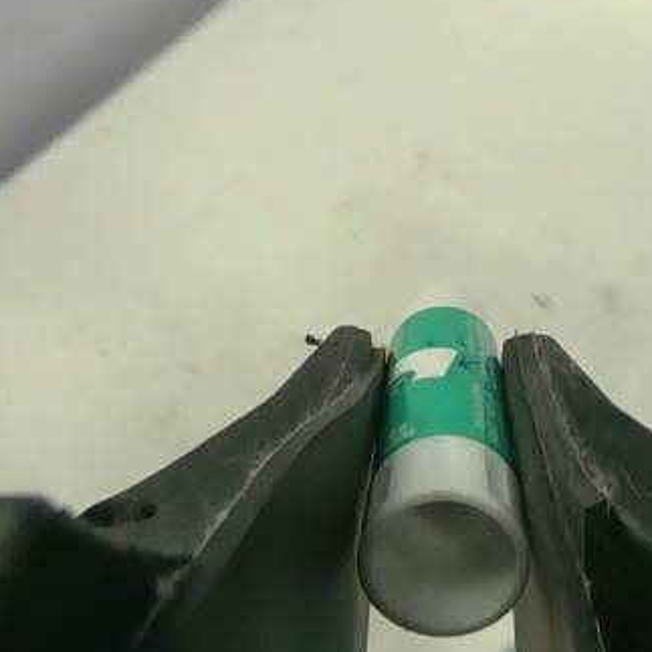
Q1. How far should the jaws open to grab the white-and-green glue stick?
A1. 1.6 centimeters

